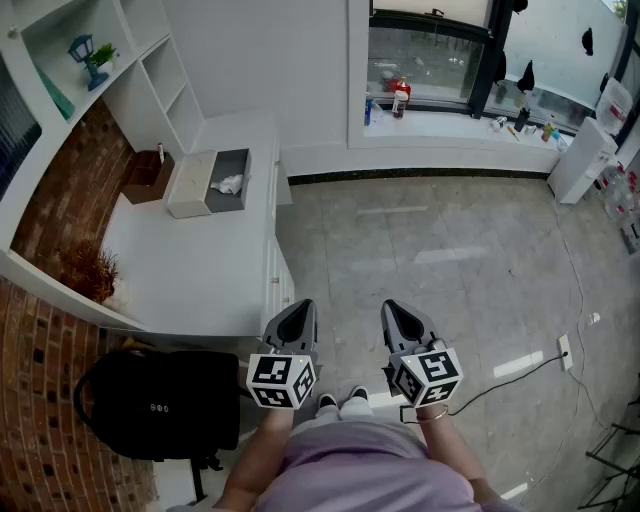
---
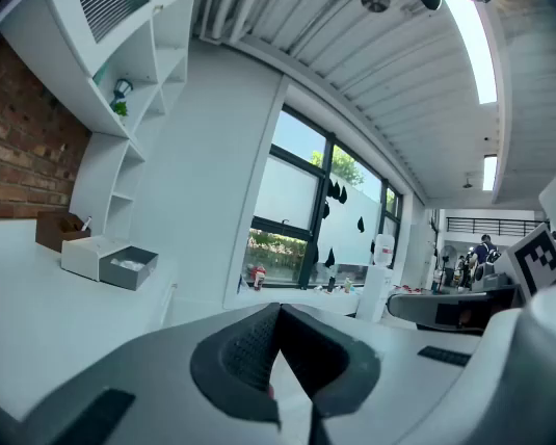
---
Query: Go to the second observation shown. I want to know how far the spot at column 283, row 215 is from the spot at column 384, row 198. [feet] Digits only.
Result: 8.0
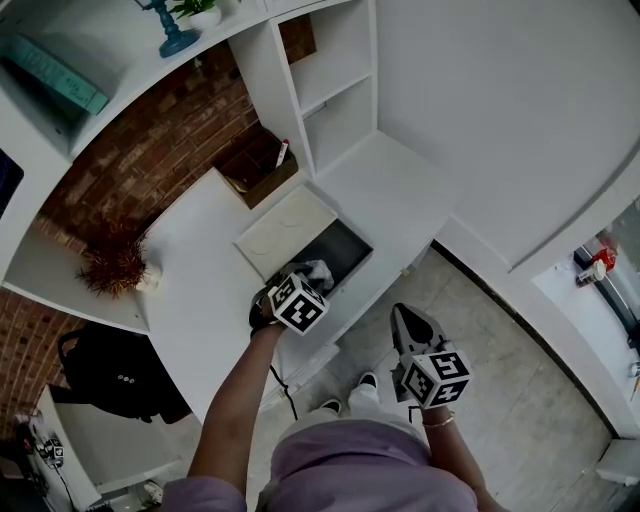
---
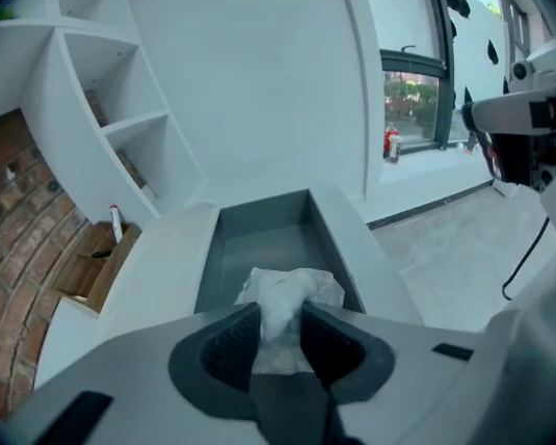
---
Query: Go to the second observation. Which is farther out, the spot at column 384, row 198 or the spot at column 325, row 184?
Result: spot at column 384, row 198
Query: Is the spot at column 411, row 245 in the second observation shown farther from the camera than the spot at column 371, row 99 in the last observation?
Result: Yes.
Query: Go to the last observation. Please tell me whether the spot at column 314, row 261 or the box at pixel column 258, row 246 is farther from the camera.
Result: box at pixel column 258, row 246
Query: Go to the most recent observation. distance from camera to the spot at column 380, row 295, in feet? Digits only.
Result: 0.5
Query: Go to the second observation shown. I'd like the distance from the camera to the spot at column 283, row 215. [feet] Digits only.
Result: 5.8
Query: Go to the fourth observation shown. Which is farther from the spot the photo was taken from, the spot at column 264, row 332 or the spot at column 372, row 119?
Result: spot at column 372, row 119
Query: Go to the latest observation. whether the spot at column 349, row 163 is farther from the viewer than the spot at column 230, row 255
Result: Yes.
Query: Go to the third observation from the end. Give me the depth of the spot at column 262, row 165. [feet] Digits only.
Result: 4.3
